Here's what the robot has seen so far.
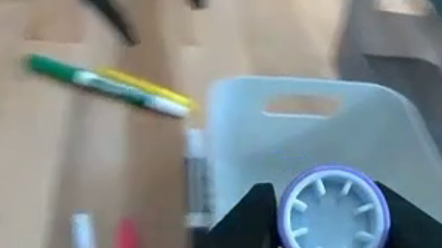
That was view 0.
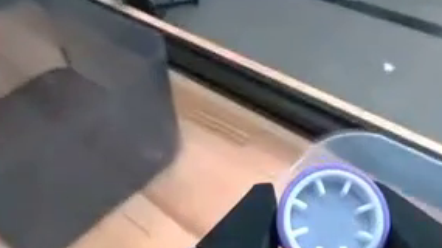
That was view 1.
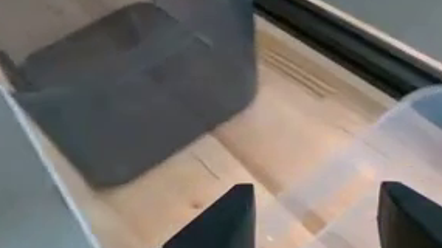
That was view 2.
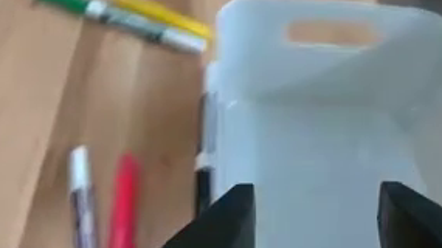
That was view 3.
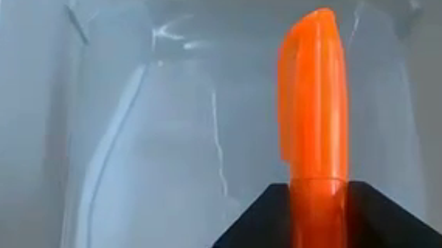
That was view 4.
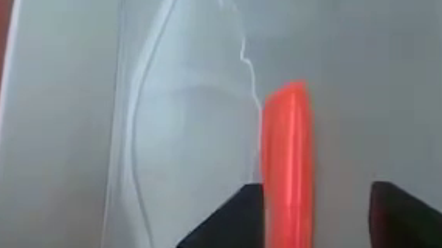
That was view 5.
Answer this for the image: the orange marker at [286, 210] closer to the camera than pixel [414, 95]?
Yes
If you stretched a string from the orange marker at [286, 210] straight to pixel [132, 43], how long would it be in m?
That's roughly 0.075 m.
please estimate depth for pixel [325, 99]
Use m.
Looks like 0.155 m.
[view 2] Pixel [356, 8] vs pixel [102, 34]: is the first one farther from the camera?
Yes
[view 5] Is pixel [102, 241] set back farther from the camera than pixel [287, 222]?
Yes
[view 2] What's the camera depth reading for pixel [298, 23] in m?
0.346 m or so.
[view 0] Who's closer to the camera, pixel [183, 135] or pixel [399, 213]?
It's pixel [399, 213].
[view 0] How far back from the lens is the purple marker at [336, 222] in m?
0.085 m, roughly.
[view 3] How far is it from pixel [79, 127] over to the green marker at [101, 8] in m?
roughly 0.103 m
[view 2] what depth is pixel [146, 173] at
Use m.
Its depth is about 0.293 m.
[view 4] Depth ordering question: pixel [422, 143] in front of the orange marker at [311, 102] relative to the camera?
No
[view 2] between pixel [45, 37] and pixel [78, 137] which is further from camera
Probably pixel [45, 37].
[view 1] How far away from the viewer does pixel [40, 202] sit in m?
0.271 m from the camera.
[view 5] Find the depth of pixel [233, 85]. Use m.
Close to 0.160 m.
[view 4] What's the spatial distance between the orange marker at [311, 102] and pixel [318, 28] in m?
0.016 m
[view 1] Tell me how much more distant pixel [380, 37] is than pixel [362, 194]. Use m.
Depth difference is 1.682 m.
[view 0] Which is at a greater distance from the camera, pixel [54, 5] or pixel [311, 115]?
Pixel [54, 5] is more distant.
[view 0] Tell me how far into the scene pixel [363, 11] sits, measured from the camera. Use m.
That's 0.462 m.
